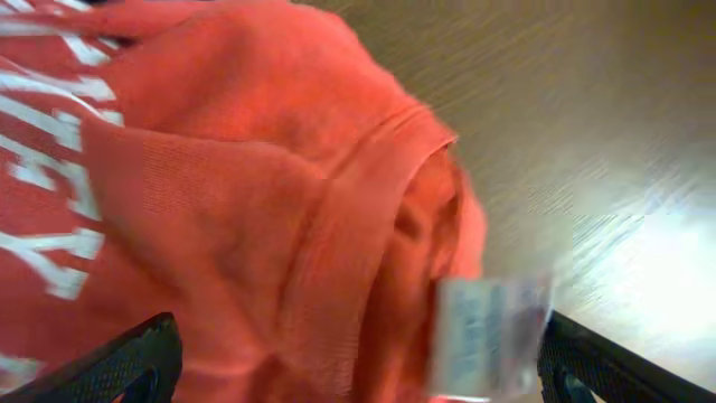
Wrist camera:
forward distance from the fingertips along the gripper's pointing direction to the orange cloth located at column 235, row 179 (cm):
7.9
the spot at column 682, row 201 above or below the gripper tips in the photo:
above
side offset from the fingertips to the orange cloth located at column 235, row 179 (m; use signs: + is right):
-0.054
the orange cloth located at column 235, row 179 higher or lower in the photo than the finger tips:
higher
